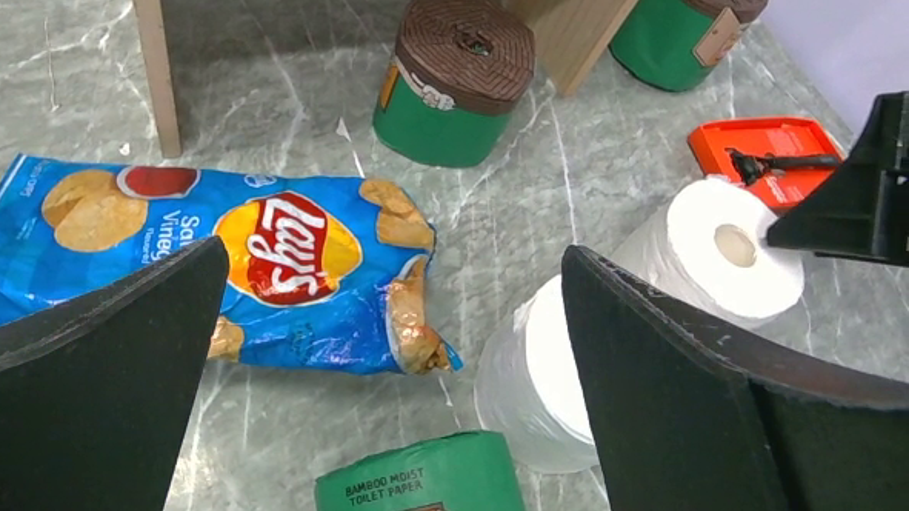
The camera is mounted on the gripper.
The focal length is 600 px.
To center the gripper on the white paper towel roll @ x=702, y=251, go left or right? right
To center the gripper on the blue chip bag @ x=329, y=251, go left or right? left
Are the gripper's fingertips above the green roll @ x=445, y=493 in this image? yes
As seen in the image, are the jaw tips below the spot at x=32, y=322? no
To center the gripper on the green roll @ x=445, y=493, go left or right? right
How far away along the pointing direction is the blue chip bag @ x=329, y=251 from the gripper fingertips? roughly 142 millimeters
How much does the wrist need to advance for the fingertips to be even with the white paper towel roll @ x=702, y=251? roughly 156 millimeters
